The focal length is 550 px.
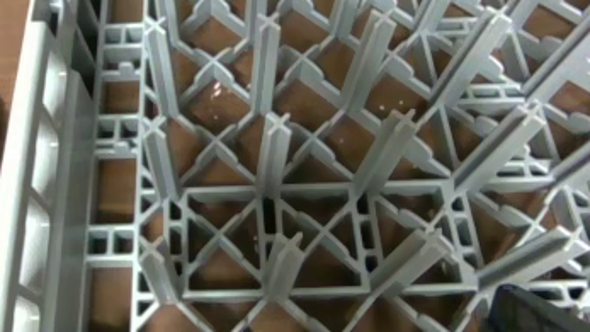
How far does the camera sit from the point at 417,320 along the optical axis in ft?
0.935

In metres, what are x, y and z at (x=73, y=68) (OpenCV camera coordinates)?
(-0.120, -0.053, 0.285)

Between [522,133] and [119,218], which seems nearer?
[522,133]

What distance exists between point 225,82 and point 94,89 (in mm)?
78

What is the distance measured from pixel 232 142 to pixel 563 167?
0.576ft

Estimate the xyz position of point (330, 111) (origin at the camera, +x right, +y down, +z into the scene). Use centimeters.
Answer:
(2.0, -3.3, 33.7)

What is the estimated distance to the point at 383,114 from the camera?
341mm

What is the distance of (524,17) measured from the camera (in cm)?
35.9

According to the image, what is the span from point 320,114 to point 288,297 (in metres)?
0.112

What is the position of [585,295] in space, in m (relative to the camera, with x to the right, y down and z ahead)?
(0.139, 0.062, 0.297)

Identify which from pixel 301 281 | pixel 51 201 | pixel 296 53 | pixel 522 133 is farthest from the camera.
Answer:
pixel 296 53

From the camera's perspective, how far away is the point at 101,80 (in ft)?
1.037

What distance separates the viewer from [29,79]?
21.8cm

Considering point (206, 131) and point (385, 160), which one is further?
point (206, 131)

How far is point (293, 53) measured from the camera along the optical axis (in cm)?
33.3

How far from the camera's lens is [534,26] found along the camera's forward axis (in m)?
0.378

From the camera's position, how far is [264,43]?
0.262 meters

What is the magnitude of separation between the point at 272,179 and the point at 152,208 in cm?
6.7

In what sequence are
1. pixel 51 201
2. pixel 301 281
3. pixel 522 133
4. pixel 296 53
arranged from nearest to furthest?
pixel 51 201 → pixel 522 133 → pixel 301 281 → pixel 296 53

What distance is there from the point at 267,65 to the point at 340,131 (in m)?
0.073

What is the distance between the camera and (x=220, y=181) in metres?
0.306

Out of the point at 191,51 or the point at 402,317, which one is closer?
the point at 402,317

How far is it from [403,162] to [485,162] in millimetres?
45
